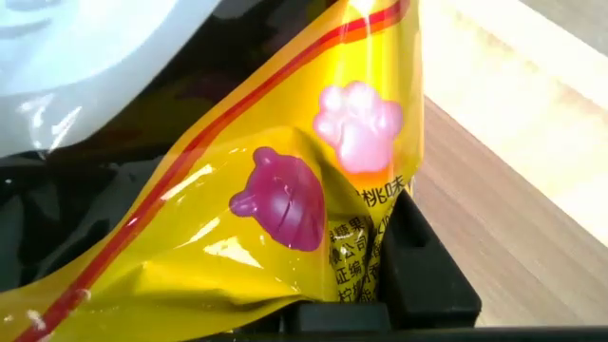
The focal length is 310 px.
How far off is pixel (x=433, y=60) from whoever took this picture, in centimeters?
45
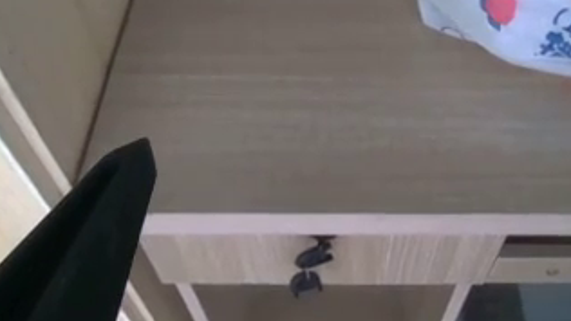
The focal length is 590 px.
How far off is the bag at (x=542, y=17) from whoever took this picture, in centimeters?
41
